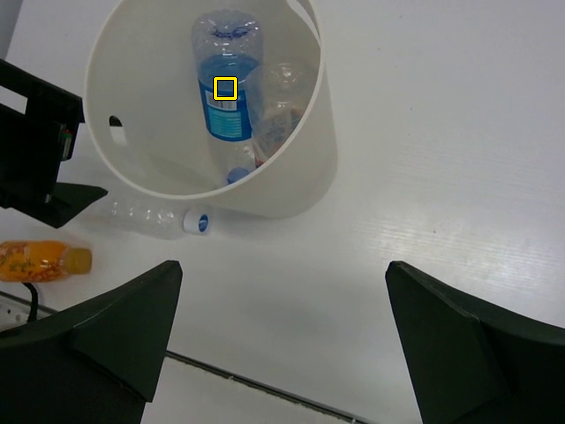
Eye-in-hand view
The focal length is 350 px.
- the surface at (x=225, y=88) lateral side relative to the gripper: Left
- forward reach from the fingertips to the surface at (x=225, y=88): 22cm
